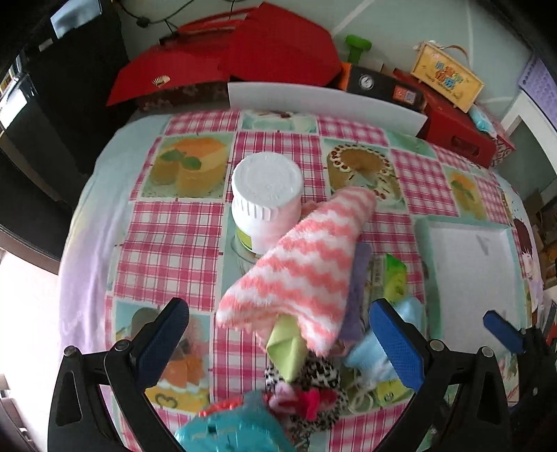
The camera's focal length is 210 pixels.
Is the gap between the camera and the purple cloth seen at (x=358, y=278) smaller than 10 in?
Yep.
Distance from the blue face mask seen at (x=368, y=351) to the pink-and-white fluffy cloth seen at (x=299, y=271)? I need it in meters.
0.105 m.
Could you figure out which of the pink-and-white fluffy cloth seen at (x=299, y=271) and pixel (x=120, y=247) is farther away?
Pixel (x=120, y=247).
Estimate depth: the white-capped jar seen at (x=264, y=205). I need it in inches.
5.3 in.
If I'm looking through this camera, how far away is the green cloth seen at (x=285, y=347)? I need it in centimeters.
14.9 cm.
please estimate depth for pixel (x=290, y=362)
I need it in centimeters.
14.3 cm.
